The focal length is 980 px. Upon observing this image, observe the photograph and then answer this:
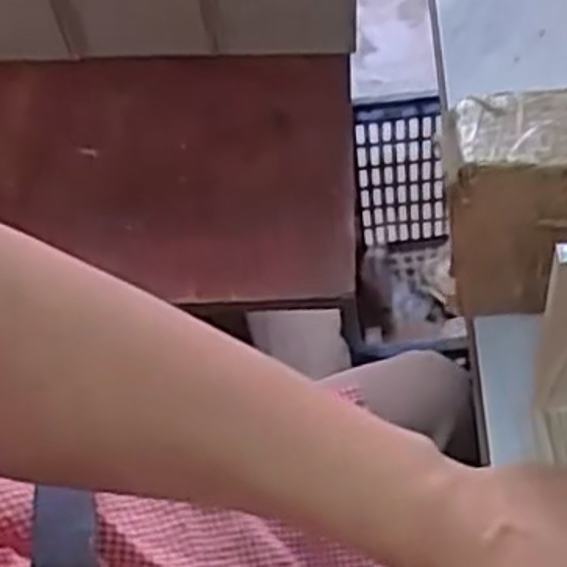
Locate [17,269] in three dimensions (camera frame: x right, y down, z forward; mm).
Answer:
(-87, -4, 347)

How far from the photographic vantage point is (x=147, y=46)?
3.201ft

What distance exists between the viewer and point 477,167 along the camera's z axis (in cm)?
39.3

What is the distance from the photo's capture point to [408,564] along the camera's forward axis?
1.175ft

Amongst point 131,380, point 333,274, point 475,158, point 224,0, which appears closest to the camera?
point 131,380

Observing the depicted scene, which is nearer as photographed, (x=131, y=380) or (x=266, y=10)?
(x=131, y=380)

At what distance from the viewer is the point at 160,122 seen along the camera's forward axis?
88.5 centimetres

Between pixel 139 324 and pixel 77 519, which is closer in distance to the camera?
pixel 139 324

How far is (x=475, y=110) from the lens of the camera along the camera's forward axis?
409 mm

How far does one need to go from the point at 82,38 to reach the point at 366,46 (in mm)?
708

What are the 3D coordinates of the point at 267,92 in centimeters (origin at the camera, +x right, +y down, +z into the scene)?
(-1.1, -17.1, 92.4)

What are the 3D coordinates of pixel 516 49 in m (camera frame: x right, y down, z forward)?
(0.139, -0.139, 0.588)

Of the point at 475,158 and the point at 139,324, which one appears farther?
the point at 475,158

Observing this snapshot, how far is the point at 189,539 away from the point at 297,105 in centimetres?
50.7

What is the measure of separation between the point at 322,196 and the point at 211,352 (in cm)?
48.3

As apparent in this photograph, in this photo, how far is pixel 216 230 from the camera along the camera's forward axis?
2.744 ft

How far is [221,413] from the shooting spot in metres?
0.356

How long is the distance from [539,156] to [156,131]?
54.0 centimetres

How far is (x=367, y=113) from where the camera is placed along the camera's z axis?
1.168 m

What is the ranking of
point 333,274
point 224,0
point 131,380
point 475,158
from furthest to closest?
point 224,0, point 333,274, point 475,158, point 131,380

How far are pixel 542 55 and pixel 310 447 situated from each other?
33.2 cm

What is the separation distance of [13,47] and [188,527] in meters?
0.596

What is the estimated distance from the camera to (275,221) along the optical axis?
2.706 feet
